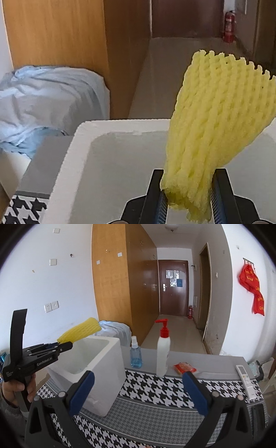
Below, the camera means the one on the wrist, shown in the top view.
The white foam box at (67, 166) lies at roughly 18.2 centimetres from the camera.
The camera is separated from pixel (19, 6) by 120.8 centimetres.
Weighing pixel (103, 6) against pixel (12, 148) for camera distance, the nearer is pixel (12, 148).
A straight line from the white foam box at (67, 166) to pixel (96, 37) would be 116.7 centimetres long.
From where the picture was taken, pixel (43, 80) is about 126.6 centimetres away.
